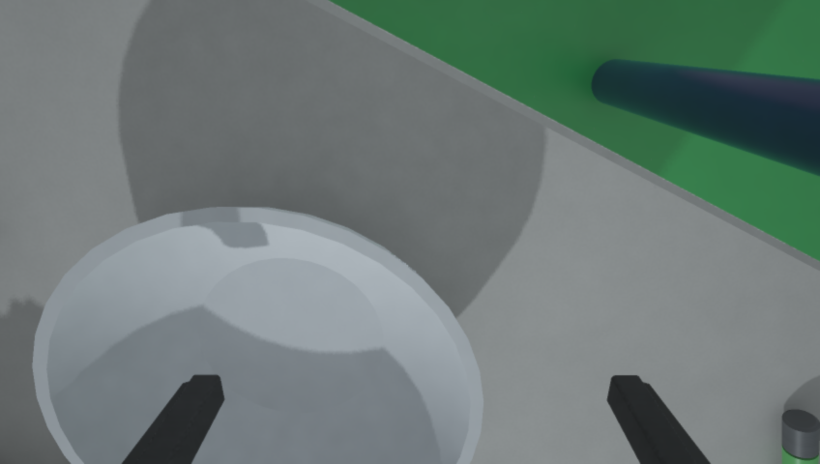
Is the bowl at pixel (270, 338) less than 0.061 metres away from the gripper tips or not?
yes
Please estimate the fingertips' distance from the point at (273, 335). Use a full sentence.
The distance separating the point at (273, 335) from the fingertips is 0.047 metres.
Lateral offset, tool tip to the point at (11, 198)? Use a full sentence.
Laterally, the point at (11, 198) lies away from the gripper tips by 0.105 metres to the left.
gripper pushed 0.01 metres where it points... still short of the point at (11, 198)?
yes
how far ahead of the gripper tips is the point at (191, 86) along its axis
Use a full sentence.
The along-axis distance from the fingertips to the point at (191, 86) works out to 0.028 metres.
